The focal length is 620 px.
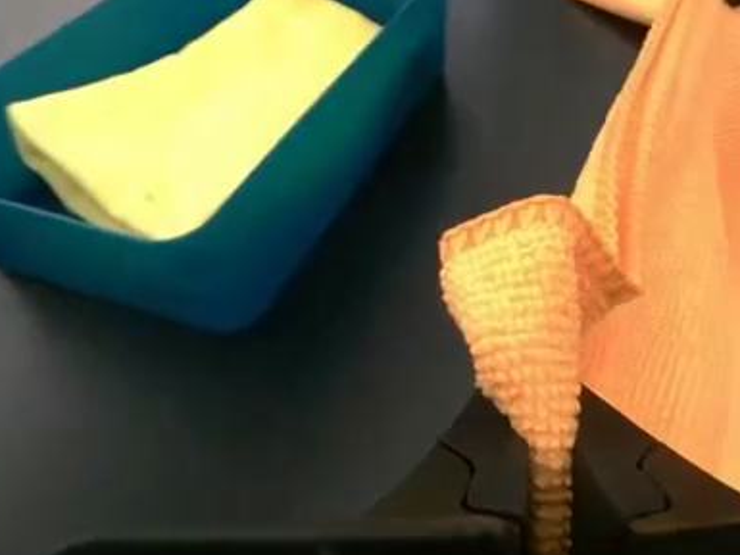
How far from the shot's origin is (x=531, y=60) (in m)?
0.369

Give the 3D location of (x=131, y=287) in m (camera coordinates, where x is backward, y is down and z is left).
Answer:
(-0.285, 0.004, 0.100)

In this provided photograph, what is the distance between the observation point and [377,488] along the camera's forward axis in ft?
0.710

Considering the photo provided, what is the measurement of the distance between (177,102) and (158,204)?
0.266 feet

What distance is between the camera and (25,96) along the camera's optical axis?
36.9 cm

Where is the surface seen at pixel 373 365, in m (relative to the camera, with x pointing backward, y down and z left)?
(-0.251, 0.035, -0.002)

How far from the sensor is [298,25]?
38.7 centimetres

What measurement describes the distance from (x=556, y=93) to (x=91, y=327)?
0.265 m

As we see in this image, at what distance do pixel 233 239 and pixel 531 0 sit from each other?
286 mm

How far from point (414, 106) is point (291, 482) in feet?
0.733

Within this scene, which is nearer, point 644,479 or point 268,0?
point 644,479

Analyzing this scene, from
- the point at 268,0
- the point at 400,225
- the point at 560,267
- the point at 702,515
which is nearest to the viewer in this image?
the point at 702,515

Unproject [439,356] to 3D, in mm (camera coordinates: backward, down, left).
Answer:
(-246, 31, -28)

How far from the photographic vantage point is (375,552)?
0.114 ft

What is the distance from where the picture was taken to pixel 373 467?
222mm

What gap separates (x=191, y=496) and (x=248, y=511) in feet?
0.078

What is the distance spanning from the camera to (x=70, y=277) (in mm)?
306

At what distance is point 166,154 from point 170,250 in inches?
4.00

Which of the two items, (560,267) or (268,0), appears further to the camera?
(268,0)

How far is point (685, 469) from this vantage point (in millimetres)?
62

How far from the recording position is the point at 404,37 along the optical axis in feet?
1.078

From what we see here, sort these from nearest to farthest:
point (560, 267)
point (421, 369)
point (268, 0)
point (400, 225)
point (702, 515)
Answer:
1. point (702, 515)
2. point (560, 267)
3. point (421, 369)
4. point (400, 225)
5. point (268, 0)

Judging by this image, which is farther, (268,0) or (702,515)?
(268,0)
